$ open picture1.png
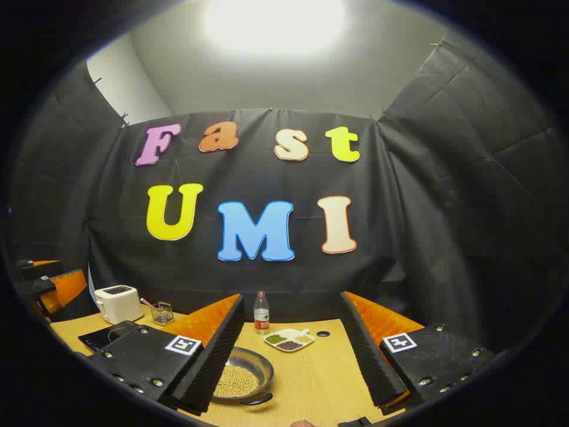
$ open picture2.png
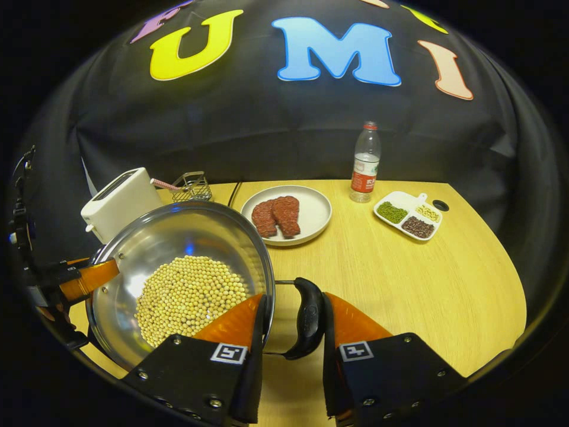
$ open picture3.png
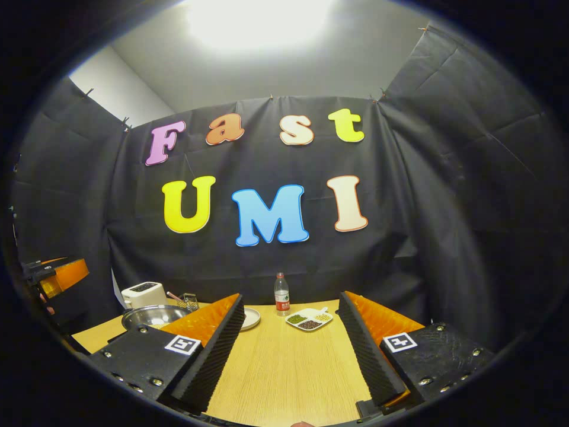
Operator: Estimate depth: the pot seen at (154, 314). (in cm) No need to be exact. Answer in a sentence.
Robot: The pot seen at (154, 314) lies at roughly 48 centimeters from the camera.
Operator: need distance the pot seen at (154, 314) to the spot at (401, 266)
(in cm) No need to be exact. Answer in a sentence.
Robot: The segment joining the pot seen at (154, 314) and the spot at (401, 266) has a length of 110 centimeters.
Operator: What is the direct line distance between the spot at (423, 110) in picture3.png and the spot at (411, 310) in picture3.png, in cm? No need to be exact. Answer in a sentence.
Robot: Between the spot at (423, 110) in picture3.png and the spot at (411, 310) in picture3.png, the distance is 108 centimeters.
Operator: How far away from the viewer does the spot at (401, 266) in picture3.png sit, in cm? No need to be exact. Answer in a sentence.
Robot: The range from the camera to the spot at (401, 266) in picture3.png is 76 centimeters.
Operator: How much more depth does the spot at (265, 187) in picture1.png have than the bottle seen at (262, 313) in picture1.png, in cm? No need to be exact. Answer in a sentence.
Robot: Relative to the camera, the spot at (265, 187) in picture1.png is deeper than the bottle seen at (262, 313) in picture1.png by 27 centimeters.
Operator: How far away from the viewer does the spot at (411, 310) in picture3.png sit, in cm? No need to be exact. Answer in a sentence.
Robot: The depth of the spot at (411, 310) in picture3.png is 67 centimeters.
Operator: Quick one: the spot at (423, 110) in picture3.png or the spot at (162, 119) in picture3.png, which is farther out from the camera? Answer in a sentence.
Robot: Between the spot at (162, 119) in picture3.png and the spot at (423, 110) in picture3.png, the one lying at greater depth is the spot at (162, 119) in picture3.png.
